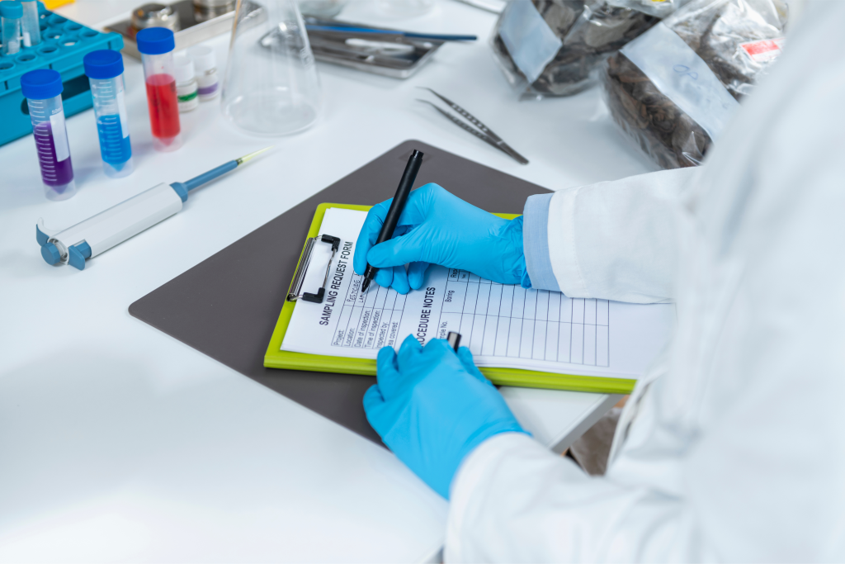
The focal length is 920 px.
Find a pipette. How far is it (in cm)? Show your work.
Pixel: (124, 220)
Edge pixels: (44, 257), (271, 147)
Apparent size = sqrt((271 - 44)^2 + (257 - 147)^2) = 252 px
Physical size: about 20.6 cm
Distance = focal length * physical size / apparent size = 920 * 20.6 / 252 = 75.2 cm
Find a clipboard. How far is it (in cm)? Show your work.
Pixel: (370, 365)
Edge pixels: (281, 310), (629, 393)
Apparent size = sqrt((629 - 281)^2 + (393 - 310)^2) = 358 px
Physical size: about 25.0 cm
Distance = focal length * physical size / apparent size = 920 * 25.0 / 358 = 64.2 cm
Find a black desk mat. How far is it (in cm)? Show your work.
Pixel: (265, 276)
Edge pixels: (194, 347), (488, 168)
Apparent size = sqrt((488 - 194)^2 + (347 - 168)^2) = 344 px
Physical size: about 26.6 cm
Distance = focal length * physical size / apparent size = 920 * 26.6 / 344 = 71.1 cm
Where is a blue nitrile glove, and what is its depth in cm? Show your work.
Pixel: (441, 241)
Edge pixels: (359, 239), (521, 244)
Apparent size = sqrt((521 - 359)^2 + (244 - 239)^2) = 162 px
Physical size: about 12.6 cm
Distance = focal length * physical size / apparent size = 920 * 12.6 / 162 = 71.6 cm
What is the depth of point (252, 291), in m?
0.706
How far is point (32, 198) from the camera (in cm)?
79.9
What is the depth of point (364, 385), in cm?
64.0
